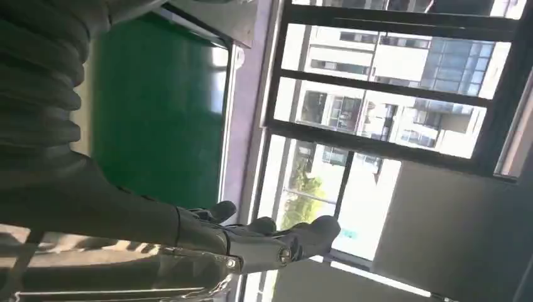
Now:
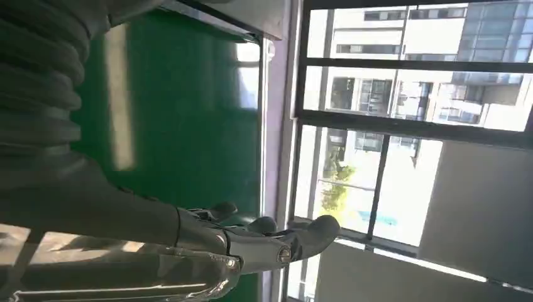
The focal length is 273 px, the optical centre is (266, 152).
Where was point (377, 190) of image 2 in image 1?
[338, 203]
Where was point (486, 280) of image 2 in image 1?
[430, 295]
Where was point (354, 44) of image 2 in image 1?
[328, 61]
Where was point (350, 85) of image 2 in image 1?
[322, 100]
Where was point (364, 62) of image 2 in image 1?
[336, 79]
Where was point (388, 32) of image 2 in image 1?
[360, 53]
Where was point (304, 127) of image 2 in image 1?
[273, 137]
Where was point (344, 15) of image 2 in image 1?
[320, 32]
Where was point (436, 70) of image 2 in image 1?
[401, 94]
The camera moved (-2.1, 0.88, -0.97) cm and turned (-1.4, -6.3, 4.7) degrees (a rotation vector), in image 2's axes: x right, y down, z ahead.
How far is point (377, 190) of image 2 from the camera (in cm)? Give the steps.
Match in image 1: (338, 203)
Lens distortion: small
Corrected for the turn = (338, 203) rotated by (1.4, 6.3, -4.7) degrees = (375, 190)
Parallax in x = 375 - 377 = -2 px, too small to triangulate
Depth by eye: about 277.8 cm
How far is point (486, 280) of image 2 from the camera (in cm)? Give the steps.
Match in image 1: (430, 295)
Lens distortion: small
Corrected for the turn = (430, 295) rotated by (1.4, 6.3, -4.7) degrees = (484, 281)
Parallax in x = 484 - 486 = -2 px, too small to triangulate
Depth by eye: about 217.5 cm
